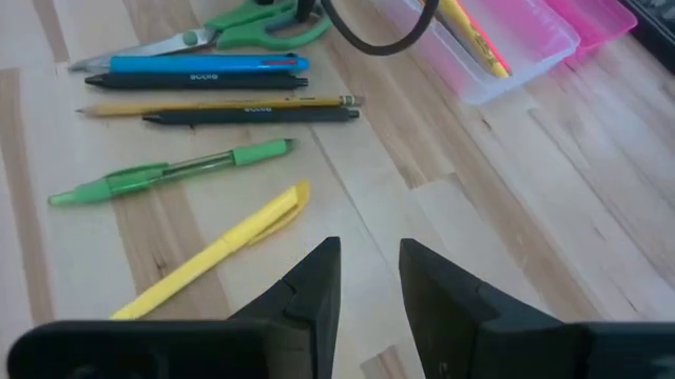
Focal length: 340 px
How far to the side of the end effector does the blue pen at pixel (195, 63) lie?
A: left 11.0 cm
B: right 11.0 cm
A
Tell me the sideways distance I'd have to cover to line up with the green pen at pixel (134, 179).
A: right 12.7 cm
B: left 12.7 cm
B
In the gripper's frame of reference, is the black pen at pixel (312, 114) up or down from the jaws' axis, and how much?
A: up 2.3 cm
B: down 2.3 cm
A
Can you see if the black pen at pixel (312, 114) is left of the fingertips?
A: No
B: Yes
B
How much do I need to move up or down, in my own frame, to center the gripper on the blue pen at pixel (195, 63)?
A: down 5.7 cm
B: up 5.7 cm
B
